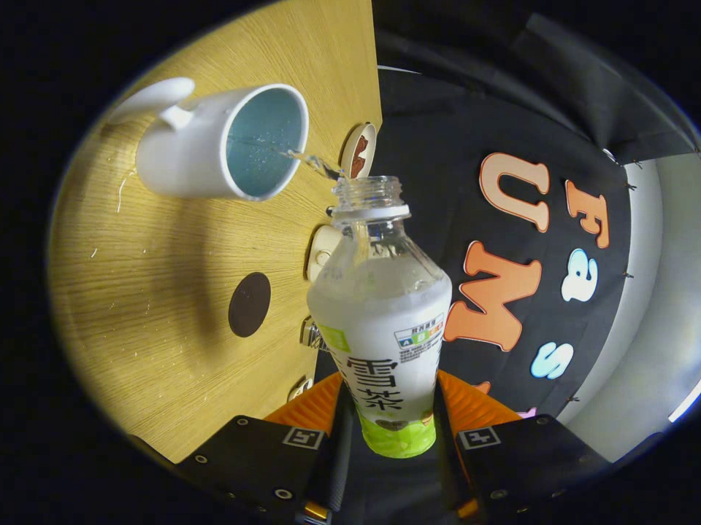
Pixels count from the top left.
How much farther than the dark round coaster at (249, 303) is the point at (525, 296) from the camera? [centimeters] The point at (525, 296) sits 28.8 cm further back.
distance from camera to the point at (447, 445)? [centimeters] It's roughly 6.0 cm from the lens.
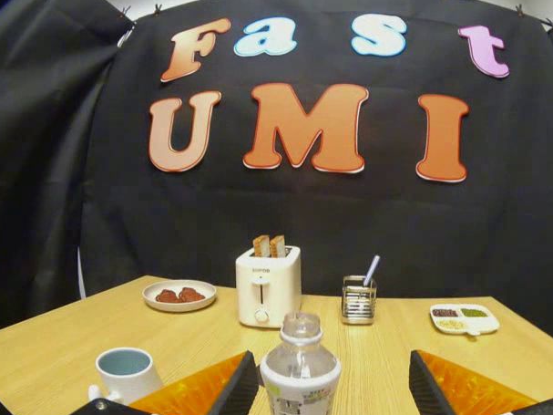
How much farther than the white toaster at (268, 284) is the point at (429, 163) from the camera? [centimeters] The point at (429, 163) sits 15.8 cm further back.
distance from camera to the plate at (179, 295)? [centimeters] It's roughly 73.7 cm from the lens.
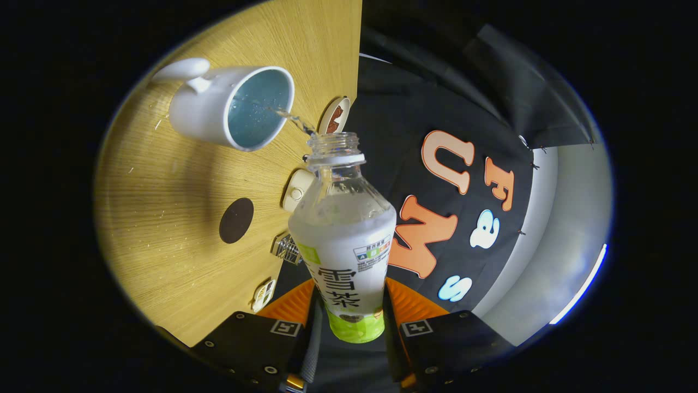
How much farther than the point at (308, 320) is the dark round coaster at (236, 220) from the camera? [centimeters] The dark round coaster at (236, 220) sits 23.6 cm further back.
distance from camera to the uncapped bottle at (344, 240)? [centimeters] It's roughly 7.7 cm from the lens.
